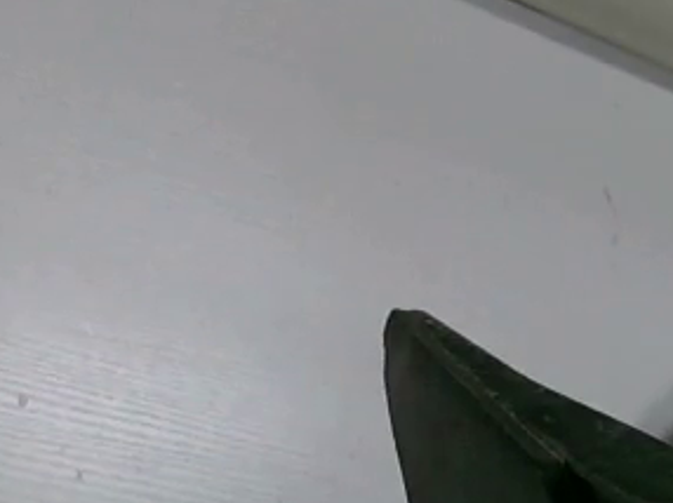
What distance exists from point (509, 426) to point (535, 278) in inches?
19.94

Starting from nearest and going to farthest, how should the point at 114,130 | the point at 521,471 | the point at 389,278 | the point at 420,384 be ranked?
the point at 521,471
the point at 420,384
the point at 114,130
the point at 389,278

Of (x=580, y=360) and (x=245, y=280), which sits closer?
(x=245, y=280)

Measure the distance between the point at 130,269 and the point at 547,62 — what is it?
0.376 metres

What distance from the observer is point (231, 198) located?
1.589ft

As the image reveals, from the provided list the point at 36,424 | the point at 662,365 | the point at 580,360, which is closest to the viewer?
the point at 36,424

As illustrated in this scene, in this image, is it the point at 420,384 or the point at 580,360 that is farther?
the point at 580,360

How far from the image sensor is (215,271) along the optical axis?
0.463 metres

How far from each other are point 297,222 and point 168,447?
147mm

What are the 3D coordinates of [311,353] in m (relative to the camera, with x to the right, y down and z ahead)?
(-0.014, 0.052, 0.479)

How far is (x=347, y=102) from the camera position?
0.555 meters

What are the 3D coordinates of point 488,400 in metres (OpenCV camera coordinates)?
(0.016, 0.016, 0.105)

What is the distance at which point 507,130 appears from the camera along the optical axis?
2.063 feet

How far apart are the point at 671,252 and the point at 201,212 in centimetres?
36.8

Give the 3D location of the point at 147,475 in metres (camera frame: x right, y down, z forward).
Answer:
(-0.085, 0.101, 0.408)

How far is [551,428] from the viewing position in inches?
3.84

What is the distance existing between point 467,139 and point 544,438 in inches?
20.45

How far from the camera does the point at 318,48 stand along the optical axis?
21.99 inches

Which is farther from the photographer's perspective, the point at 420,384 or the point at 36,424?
the point at 36,424

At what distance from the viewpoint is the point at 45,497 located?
379mm

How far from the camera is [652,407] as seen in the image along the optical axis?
0.613 meters

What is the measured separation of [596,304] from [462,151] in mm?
130

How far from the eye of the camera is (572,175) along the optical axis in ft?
2.136
